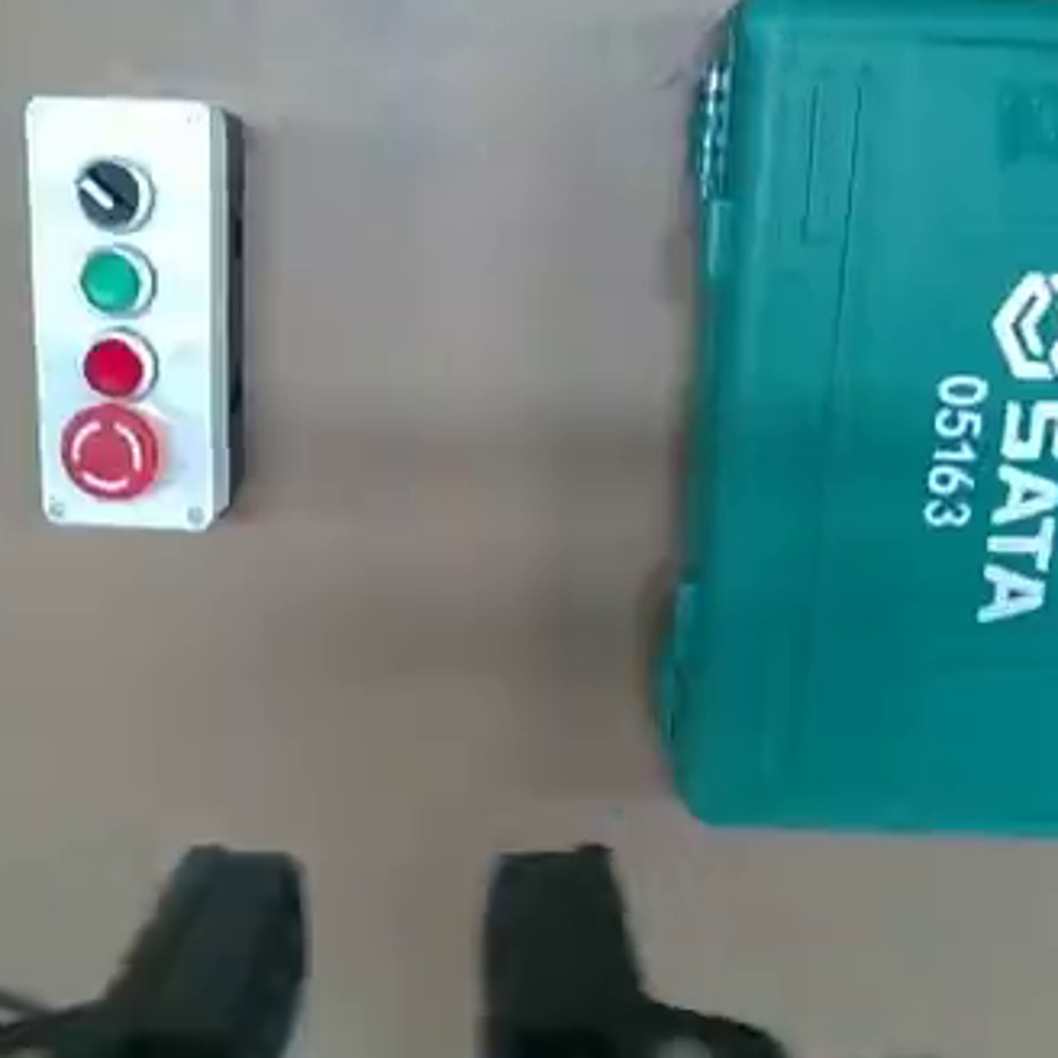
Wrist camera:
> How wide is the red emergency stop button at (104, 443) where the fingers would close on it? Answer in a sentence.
The real-world width of the red emergency stop button at (104, 443) is close to 37 mm.
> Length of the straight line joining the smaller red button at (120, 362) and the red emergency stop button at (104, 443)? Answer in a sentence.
The estimated distance from the red emergency stop button at (104, 443) to the smaller red button at (120, 362) is 32 mm.
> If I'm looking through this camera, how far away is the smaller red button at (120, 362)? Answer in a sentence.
Along the camera's viewing axis, the smaller red button at (120, 362) is 491 mm out.
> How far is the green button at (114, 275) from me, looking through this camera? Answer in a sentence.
Relative to the camera, the green button at (114, 275) sits at a depth of 483 mm.
